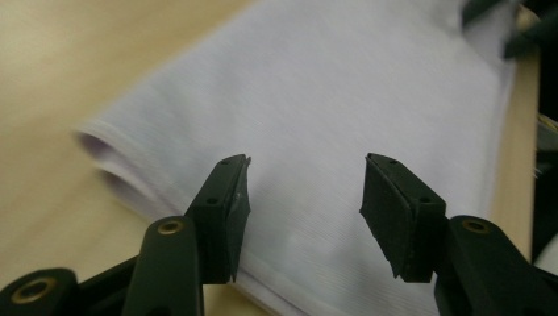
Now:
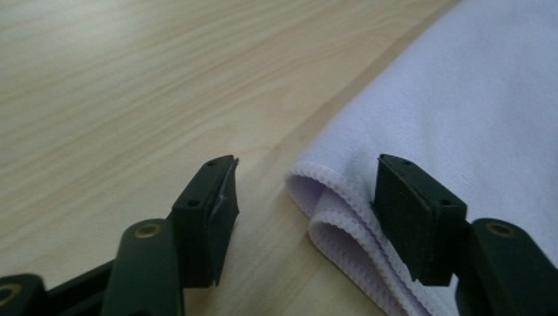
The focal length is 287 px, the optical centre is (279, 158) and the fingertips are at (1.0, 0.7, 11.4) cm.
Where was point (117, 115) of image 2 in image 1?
out of view
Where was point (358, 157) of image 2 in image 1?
[159, 125]
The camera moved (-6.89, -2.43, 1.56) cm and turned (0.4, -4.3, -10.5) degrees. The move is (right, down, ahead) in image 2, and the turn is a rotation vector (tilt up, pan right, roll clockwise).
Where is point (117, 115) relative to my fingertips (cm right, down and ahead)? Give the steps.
Match in image 1: out of view, so can't triangulate
Estimated depth ≈ 12.1 cm
Right of the camera = (x - centre x) × depth / focal length = (117 - 279) × 12.1 / 287 = -6.8 cm
Down from the camera = (y - centre y) × depth / focal length = (115 - 158) × 12.1 / 287 = -1.8 cm
Offset = (right, down, depth) - fingertips = (-6.8, -1.8, 12.1) - (1.0, 0.7, 11.4) = (-7.8, -2.5, 0.7) cm
Is that point where the fingertips would close? no
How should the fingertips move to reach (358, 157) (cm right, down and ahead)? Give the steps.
Match in image 1: (159, 125)
Lens distortion: small
Corrected for the turn = (159, 125) rotated by (-0.4, 4.3, 10.5) degrees = (191, 109)
Disparity in x = 191 - 358 = -167 px
Pixels from centre = 191 - 279 = -88 px
Depth = (focal length × move right - pixels from centre × move ahead) / disparity = (287 × (-6.89) - (-88) × 1.56) / (-167) = (-1977.43 - (-137.28)) / (-167) = -1840.15 / (-167) = 11.0 cm
Right of the camera = (x - centre x) × depth / focal length = (358 - 279) × 11.0 / 287 = 3.0 cm
Down from the camera = (y - centre y) × depth / focal length = (157 - 158) × 11.0 / 287 = 0.0 cm
Offset = (right, down, depth) - fingertips = (3.0, 0.0, 11.0) - (1.0, 0.7, 11.4) = (2.0, -0.7, -0.4) cm
Is that point where the fingertips would close? maybe
